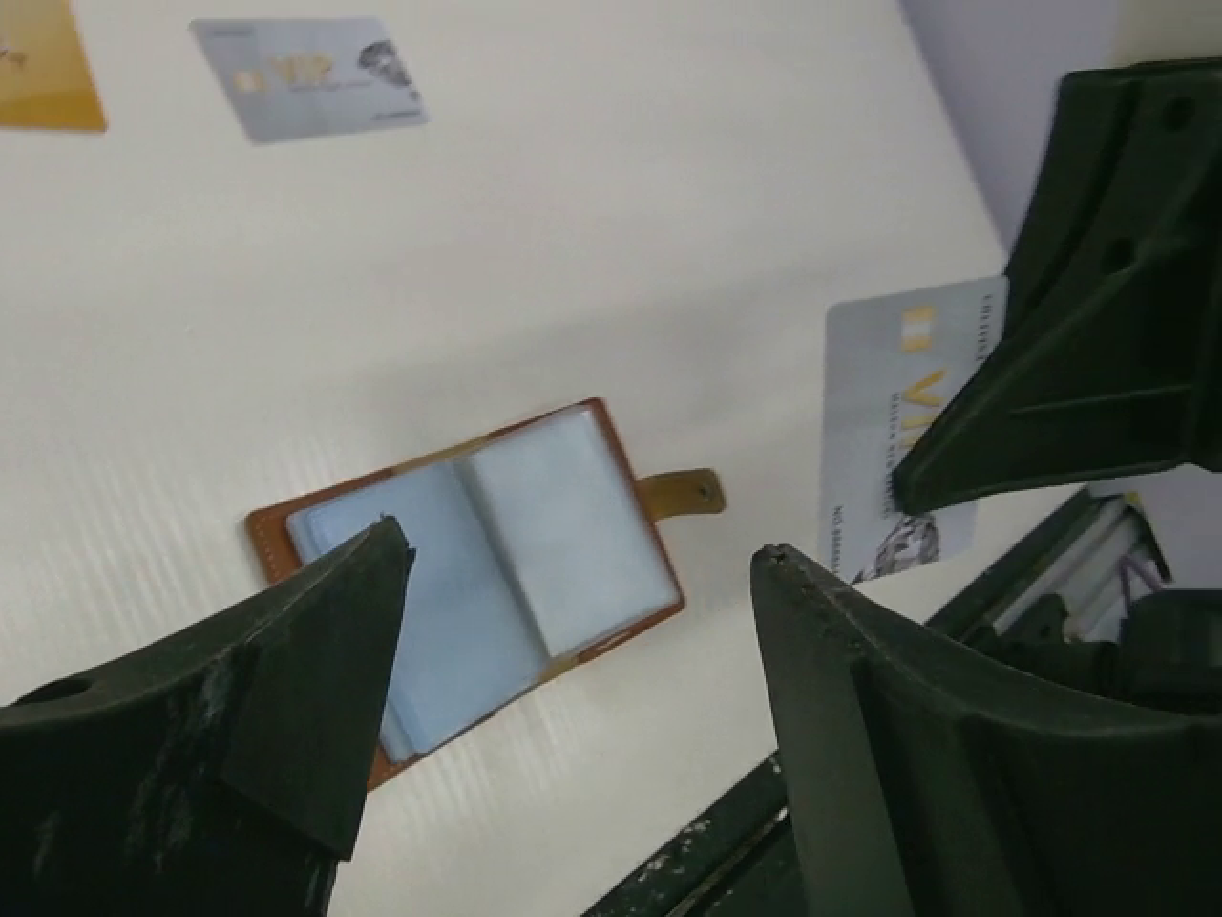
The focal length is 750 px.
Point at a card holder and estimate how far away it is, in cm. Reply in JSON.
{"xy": [527, 520], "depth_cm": 30.6}
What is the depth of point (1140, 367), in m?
0.200
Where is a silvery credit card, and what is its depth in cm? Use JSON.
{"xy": [298, 77], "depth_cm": 31.3}
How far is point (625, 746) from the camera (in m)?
0.323
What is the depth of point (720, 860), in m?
0.339
